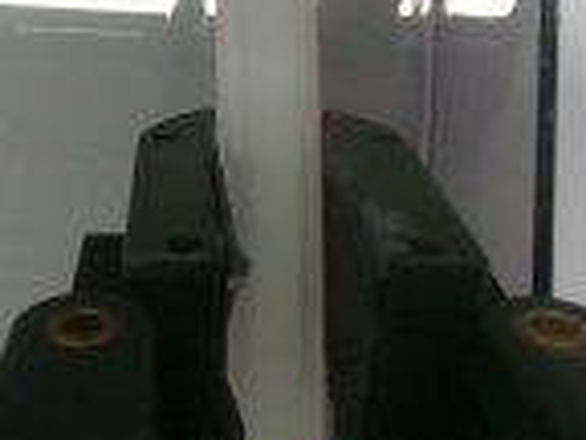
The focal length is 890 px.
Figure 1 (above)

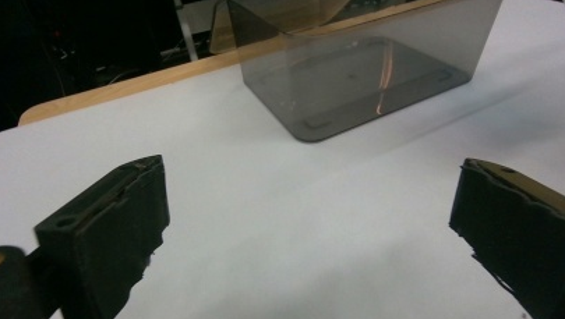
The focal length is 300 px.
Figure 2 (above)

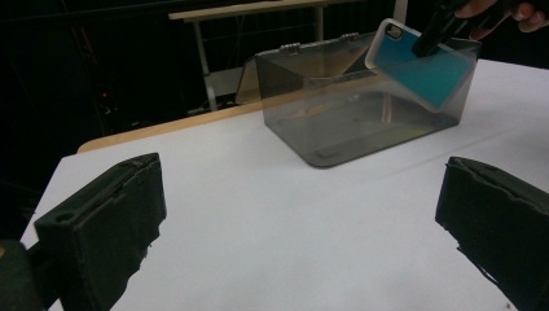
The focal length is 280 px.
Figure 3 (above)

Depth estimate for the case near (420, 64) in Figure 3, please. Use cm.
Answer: Roughly 29.1 cm.
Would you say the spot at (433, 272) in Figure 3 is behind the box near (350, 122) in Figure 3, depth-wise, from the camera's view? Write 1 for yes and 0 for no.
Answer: 0
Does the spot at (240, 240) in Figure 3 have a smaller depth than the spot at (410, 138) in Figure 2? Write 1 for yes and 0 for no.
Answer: 1
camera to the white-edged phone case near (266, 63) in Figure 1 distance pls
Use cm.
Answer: Roughly 8.8 cm.
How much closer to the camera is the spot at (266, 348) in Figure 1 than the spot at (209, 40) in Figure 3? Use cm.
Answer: 160.2 cm.
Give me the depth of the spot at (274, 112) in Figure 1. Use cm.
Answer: Roughly 8.8 cm.
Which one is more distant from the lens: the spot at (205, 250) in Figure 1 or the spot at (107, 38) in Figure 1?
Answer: The spot at (107, 38) in Figure 1.
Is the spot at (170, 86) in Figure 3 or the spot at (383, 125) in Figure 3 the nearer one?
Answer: The spot at (383, 125) in Figure 3.
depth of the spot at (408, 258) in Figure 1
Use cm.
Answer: Roughly 7.6 cm.
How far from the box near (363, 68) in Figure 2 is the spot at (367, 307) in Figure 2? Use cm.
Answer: Roughly 18.0 cm.
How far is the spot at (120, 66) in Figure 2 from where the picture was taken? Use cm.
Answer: Roughly 159.1 cm.
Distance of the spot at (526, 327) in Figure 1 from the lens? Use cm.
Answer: Roughly 7.4 cm.
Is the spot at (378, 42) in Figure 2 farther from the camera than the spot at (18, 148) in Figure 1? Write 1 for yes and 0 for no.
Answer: 1
